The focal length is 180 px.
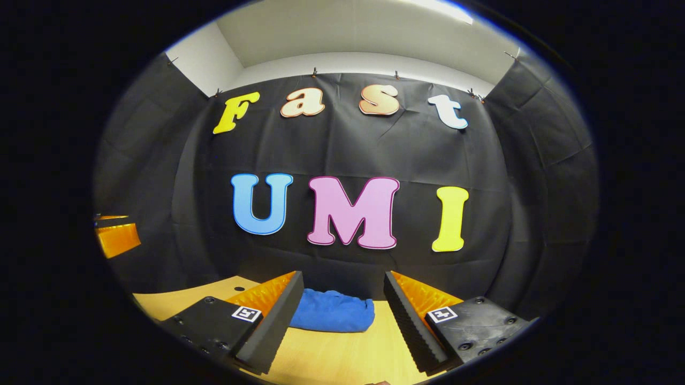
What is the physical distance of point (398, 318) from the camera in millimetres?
85

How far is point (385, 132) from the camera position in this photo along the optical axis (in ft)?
2.319

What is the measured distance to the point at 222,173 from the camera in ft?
2.389

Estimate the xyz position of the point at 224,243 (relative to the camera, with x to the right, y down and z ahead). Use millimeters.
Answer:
(-609, 269, 694)

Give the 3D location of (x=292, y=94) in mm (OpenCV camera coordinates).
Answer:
(-290, -663, 782)

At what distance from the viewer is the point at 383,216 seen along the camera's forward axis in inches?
25.27

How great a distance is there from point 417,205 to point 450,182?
202 mm

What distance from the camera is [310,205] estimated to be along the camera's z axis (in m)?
0.682

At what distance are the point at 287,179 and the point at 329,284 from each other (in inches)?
21.45

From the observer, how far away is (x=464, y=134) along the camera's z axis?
0.669 m

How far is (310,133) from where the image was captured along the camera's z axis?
0.727 metres

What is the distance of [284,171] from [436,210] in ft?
2.193

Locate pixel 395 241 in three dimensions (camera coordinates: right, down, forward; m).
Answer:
(0.202, 0.198, 0.626)

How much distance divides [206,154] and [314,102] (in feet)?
2.356

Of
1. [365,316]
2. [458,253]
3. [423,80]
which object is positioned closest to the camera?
[365,316]

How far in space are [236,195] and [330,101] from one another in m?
0.705

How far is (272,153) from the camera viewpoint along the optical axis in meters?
0.726

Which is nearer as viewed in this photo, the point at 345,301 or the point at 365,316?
the point at 365,316

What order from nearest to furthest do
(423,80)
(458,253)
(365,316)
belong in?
(365,316) → (458,253) → (423,80)

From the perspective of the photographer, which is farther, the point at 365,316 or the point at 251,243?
the point at 251,243

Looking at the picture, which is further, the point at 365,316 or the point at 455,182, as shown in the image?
the point at 455,182

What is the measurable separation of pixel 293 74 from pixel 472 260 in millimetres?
1625

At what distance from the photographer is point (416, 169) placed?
66.1 centimetres
